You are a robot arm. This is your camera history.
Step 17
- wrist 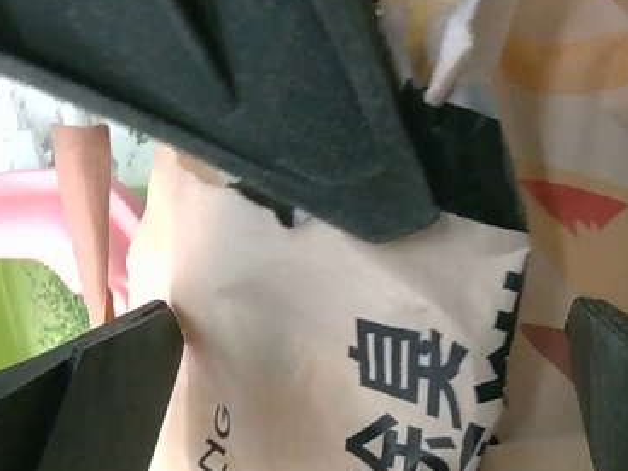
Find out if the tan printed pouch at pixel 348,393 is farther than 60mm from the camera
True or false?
true
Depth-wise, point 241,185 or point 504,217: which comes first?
point 504,217
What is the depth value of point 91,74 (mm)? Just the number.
112
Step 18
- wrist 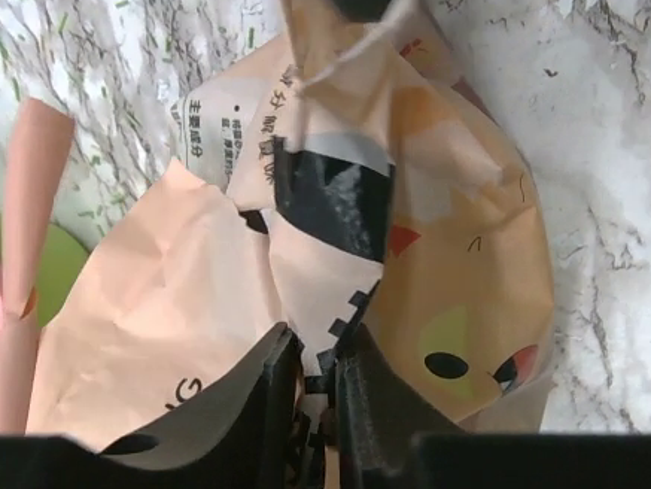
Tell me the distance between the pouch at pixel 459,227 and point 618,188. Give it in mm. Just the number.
89
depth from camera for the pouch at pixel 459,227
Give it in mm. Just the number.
166
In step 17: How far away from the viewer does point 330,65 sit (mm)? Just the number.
101
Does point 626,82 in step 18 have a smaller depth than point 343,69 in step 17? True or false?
false
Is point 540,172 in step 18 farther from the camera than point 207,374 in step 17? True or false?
true
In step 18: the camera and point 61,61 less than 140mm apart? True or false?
false
